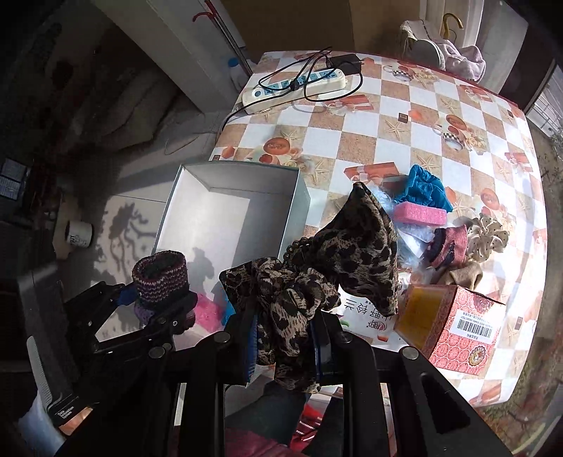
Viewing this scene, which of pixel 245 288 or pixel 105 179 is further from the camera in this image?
pixel 105 179

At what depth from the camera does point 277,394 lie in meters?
0.425

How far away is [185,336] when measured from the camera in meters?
0.325

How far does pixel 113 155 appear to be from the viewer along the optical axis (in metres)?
1.551

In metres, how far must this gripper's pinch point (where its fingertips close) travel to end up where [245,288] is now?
0.026

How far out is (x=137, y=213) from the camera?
1.254m

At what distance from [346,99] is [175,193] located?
14.93 inches

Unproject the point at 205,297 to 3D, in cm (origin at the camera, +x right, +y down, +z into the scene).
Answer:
(-13.6, 10.1, 35.4)

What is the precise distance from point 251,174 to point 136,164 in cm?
161.6

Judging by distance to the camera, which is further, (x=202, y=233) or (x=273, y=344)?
(x=202, y=233)

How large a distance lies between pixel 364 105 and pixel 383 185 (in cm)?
18.3

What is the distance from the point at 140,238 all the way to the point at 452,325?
151.9 centimetres

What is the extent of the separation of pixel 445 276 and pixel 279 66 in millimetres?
589

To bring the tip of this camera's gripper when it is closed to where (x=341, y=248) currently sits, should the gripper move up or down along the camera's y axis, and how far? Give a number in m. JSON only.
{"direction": "up", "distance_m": 0.033}

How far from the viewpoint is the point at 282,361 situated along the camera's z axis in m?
0.094

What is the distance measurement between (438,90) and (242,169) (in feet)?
1.585

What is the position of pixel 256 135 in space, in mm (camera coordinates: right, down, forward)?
(-55, -212, 406)

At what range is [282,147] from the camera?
1.266ft

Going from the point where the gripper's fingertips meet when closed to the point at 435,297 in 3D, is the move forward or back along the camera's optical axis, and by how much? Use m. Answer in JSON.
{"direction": "forward", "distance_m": 0.053}

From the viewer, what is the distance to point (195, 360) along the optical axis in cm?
6.2

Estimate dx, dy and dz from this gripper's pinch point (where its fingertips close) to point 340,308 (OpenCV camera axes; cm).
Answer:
(6.7, 4.7, 11.9)

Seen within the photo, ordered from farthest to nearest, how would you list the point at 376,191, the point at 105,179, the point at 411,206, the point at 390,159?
the point at 105,179
the point at 390,159
the point at 376,191
the point at 411,206

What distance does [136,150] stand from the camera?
4.630 feet

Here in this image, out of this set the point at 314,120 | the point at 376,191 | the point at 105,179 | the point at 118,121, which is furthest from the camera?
the point at 105,179

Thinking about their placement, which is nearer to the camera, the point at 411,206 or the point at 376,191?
the point at 411,206

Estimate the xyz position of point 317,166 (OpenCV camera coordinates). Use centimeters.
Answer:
(6.0, -12.8, 36.0)

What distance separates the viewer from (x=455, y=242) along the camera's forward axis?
0.230 meters
